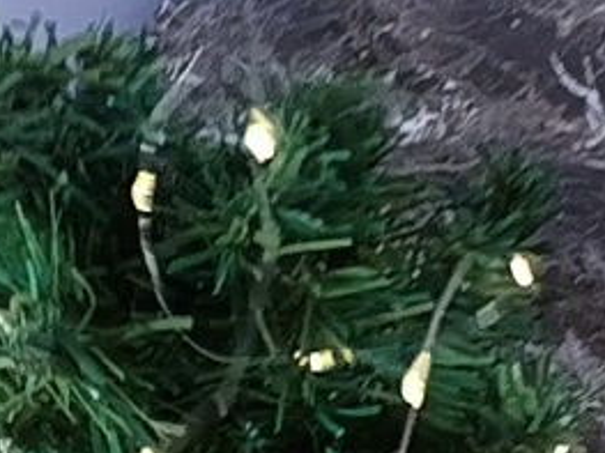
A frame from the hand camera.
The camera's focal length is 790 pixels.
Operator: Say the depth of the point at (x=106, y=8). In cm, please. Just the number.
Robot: 80
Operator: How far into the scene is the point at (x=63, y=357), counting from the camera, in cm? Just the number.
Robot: 12
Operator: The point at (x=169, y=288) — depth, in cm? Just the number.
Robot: 14
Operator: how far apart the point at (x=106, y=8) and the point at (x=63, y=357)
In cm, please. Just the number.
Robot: 74
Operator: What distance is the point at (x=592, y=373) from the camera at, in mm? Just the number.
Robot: 338
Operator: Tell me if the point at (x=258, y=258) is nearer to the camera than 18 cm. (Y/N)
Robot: Y.
